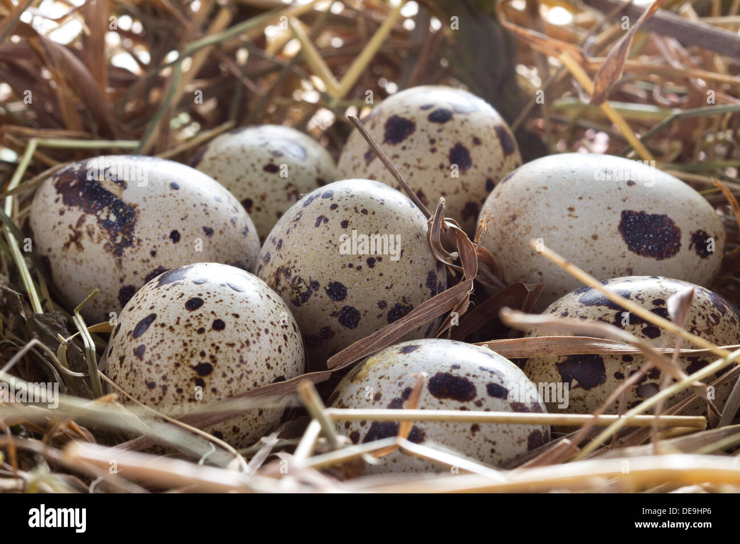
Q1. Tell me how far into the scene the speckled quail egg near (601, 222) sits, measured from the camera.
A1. about 131 millimeters

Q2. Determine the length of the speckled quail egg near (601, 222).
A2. about 32 millimeters

